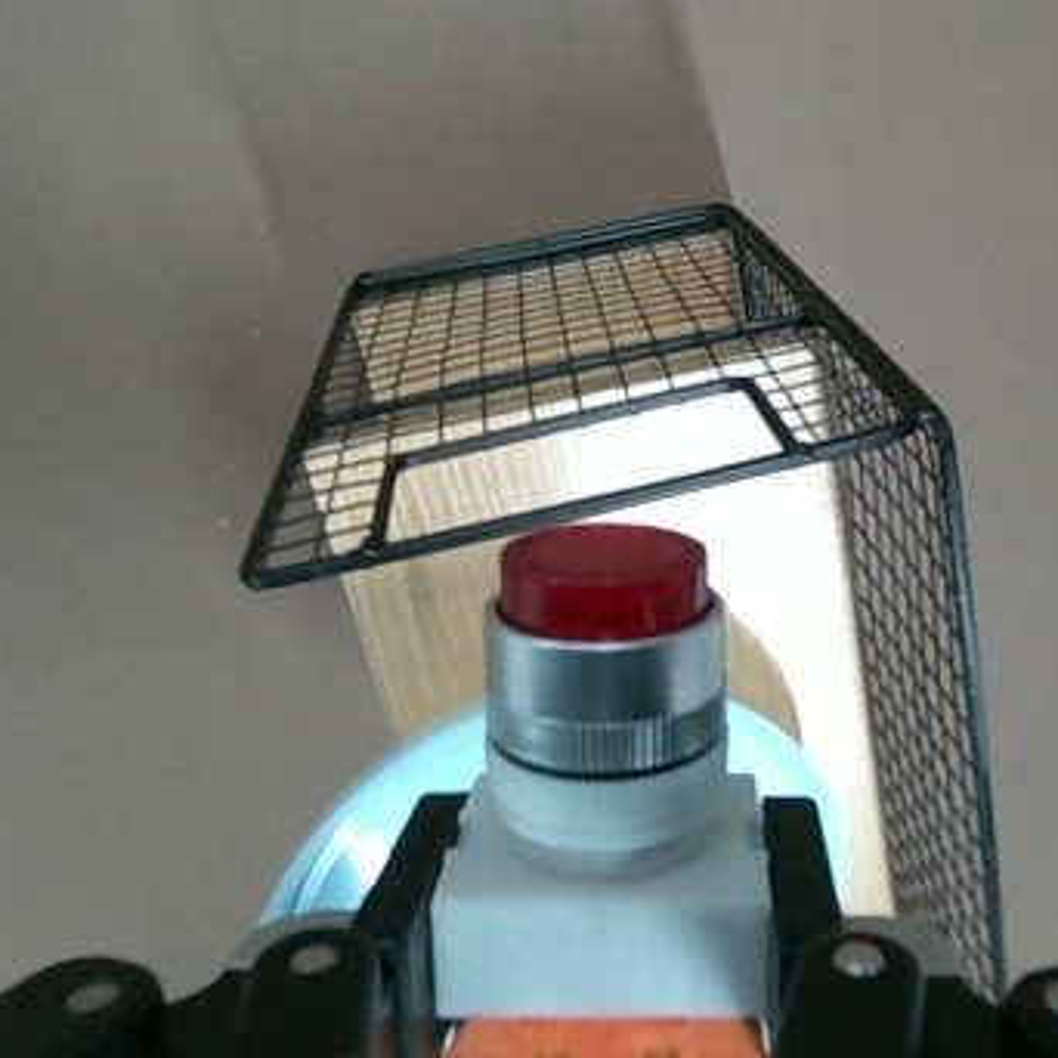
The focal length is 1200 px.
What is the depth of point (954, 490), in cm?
27.2
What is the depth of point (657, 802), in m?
0.131
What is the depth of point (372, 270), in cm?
47.8
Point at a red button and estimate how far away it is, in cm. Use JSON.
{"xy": [607, 580], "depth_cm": 13.2}
